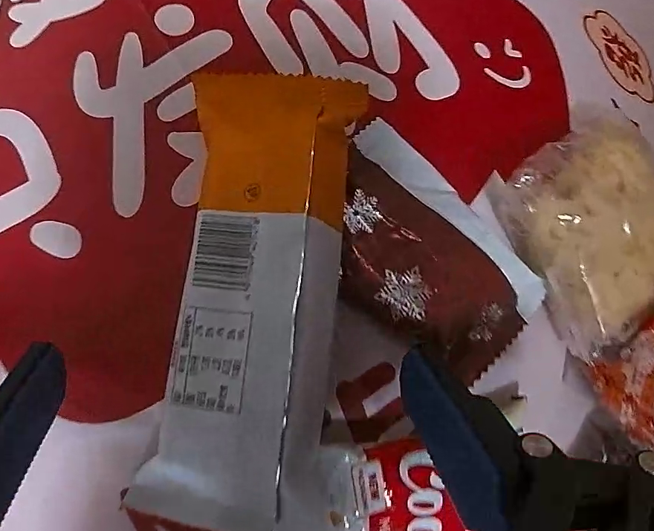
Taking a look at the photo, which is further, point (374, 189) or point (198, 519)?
point (374, 189)

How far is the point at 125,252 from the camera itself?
0.416 feet

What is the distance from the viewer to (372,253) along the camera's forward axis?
0.129 m

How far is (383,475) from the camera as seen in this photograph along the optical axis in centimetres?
11.5

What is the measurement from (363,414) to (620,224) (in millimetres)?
102

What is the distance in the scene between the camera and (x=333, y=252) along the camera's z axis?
118mm

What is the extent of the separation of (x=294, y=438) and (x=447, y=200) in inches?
3.20

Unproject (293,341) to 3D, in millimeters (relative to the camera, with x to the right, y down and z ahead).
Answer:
(-8, 18, 107)

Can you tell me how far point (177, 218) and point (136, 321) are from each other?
1.32 inches

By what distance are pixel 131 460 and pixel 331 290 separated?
0.249 ft

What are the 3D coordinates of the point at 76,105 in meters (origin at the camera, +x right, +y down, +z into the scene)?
(-0.084, -0.055, 0.132)

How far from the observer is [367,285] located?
0.418ft

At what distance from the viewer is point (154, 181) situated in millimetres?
132

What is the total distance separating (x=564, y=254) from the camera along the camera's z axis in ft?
0.416

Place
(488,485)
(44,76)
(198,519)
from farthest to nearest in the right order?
(44,76)
(198,519)
(488,485)

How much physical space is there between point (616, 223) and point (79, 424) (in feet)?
0.581

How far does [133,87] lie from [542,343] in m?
0.167

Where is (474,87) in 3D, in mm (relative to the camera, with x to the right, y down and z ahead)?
(60, -66, 162)

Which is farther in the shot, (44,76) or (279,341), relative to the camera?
(44,76)

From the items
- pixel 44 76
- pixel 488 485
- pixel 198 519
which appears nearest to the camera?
pixel 488 485

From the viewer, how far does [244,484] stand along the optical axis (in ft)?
0.329

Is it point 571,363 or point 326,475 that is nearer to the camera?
point 326,475

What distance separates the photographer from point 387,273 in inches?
5.00
